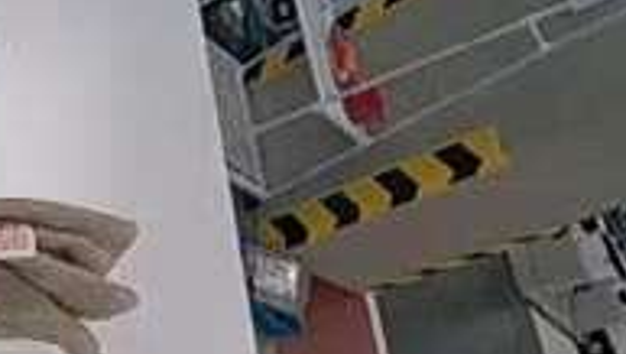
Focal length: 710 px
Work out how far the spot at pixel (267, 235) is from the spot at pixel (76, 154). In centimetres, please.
199.7 centimetres.
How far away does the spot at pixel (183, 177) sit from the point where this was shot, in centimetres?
48.2 centimetres.
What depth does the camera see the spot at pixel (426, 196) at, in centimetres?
223.5 centimetres.
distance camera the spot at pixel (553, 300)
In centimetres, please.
733.2 centimetres.
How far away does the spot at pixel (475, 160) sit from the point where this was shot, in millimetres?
2134 millimetres.
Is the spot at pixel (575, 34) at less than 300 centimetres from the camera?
Yes.
